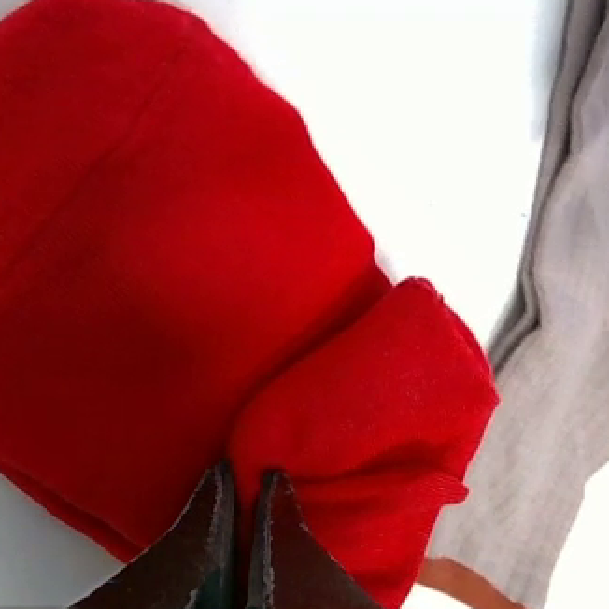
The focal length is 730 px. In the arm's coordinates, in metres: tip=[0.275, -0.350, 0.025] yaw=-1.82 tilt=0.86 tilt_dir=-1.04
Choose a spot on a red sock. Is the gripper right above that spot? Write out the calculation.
Red sock: pixel (101, 234)
Spot straight below the gripper: (214, 463)
Offset right in the image: about -0.026 m
Offset up in the image: about 0.051 m
Image right, in the arm's axes = (cos(yaw), sin(yaw)) = (cos(-1.82), sin(-1.82)) = (-0.247, -0.969)
Image up, in the arm's axes = (-sin(yaw), cos(yaw)) = (0.969, -0.247)
Move = offset right * image right + offset up * image up = -0.026 * (-0.247, -0.969) + 0.051 * (0.969, -0.247) = (0.056, 0.013) m
Target = tip + move = (0.275, -0.350) + (0.056, 0.013) = (0.331, -0.337) m
Length of the move = sqrt(0.056^2 + 0.013^2) = 0.057 m
Lined up (within 0.02 m)? 0.057 >= 0.02, so no
